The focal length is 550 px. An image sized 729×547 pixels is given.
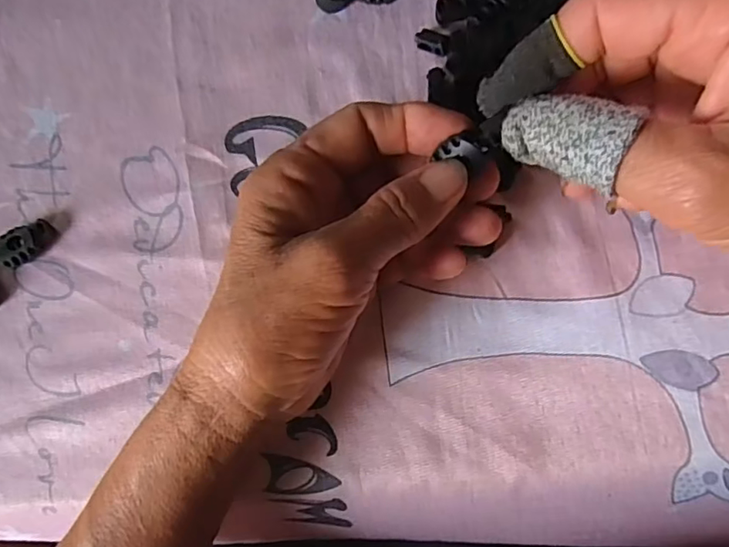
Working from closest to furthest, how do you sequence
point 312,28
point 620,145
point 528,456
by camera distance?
point 620,145 < point 528,456 < point 312,28

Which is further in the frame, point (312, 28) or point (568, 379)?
point (312, 28)

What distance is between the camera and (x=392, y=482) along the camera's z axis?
234 mm

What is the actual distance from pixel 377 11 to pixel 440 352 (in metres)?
0.160

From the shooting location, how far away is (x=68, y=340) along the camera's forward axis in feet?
0.813

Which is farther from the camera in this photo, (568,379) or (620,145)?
(568,379)

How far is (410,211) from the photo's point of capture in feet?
0.637

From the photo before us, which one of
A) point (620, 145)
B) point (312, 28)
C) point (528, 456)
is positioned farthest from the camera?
point (312, 28)

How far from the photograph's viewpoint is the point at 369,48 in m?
0.264

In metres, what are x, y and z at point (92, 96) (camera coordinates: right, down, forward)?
(-0.134, -0.086, 0.265)

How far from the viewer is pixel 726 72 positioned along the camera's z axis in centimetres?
16.5

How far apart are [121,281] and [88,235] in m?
0.029

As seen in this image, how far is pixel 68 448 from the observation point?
23.8 centimetres

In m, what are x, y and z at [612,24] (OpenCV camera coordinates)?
(0.072, -0.072, 0.176)

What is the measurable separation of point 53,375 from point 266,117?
6.21 inches

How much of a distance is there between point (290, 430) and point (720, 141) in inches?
7.21

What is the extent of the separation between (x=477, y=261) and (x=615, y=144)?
8.7 centimetres

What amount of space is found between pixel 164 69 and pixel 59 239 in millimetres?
96

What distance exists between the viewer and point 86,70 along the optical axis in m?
0.267

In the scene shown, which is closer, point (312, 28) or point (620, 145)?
point (620, 145)

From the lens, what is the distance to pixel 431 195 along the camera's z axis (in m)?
0.199

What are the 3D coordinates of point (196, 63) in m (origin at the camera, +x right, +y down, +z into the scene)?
(-0.082, -0.100, 0.267)

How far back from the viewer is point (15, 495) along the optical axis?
0.235 meters
